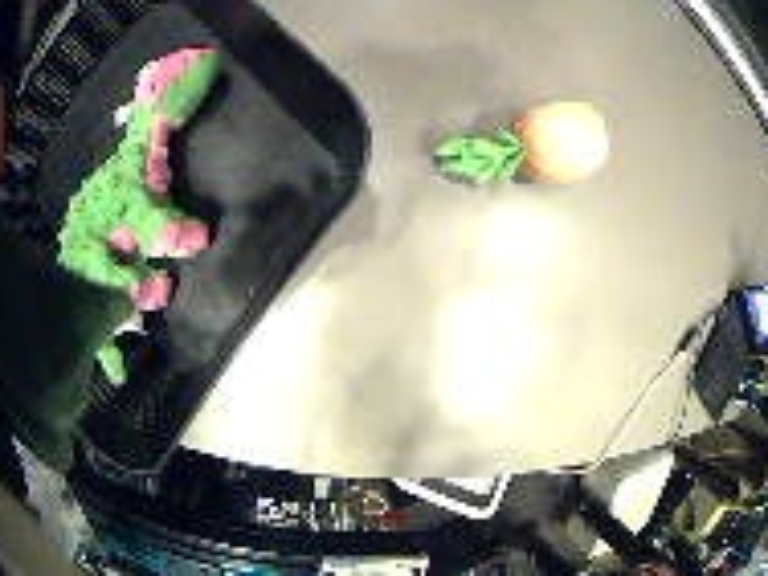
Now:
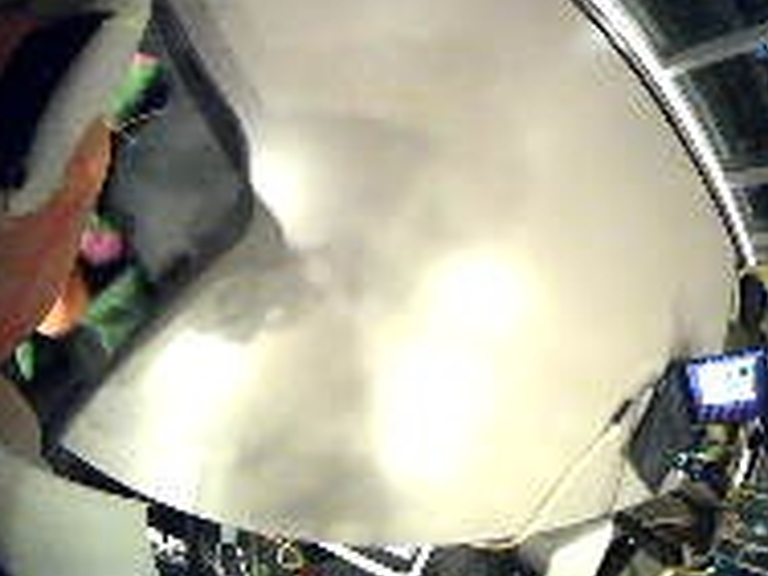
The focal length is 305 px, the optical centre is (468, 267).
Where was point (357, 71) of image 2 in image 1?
[396, 20]
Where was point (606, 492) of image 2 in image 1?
[673, 419]
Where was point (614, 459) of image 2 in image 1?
[680, 386]
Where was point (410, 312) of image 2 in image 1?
[481, 250]
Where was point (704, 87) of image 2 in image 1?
[739, 8]
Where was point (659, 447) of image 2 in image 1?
[720, 375]
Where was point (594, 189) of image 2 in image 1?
[645, 114]
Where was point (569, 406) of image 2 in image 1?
[635, 334]
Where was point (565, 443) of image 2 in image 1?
[632, 371]
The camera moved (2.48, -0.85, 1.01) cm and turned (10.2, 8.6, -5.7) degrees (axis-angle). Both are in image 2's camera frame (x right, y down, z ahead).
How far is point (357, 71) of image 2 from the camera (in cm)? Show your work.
Match in image 1: (396, 20)
Lens distortion: too large to triangulate
Depth ≈ 28.0 cm
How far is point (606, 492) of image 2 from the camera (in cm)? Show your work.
Match in image 1: (673, 419)
Lens distortion: too large to triangulate
Depth ≈ 53.0 cm
